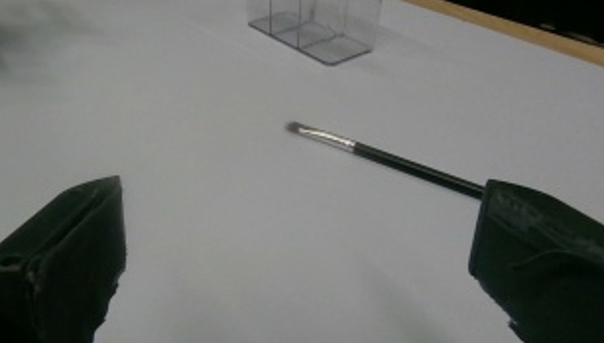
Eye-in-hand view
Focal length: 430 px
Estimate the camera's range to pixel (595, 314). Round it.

7 cm

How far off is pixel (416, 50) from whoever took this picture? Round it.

42 cm

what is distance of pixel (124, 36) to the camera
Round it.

42 cm

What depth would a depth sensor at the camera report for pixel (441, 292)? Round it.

21 cm

